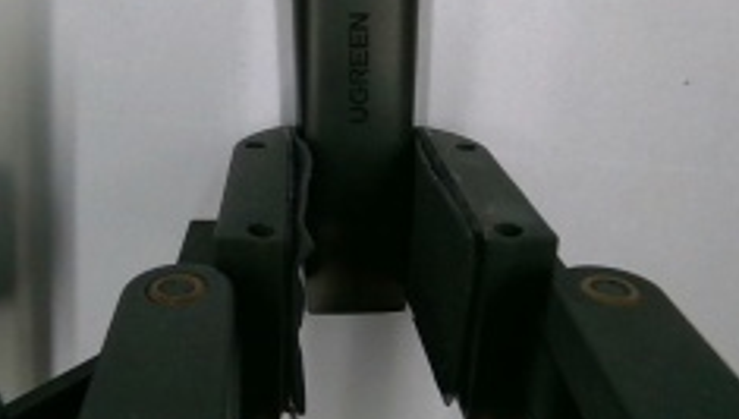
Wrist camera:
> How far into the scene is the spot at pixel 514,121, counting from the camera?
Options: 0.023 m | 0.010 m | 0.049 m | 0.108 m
0.108 m
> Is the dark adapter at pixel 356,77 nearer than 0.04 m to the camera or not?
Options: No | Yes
No
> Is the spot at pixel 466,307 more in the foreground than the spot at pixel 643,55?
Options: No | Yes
Yes
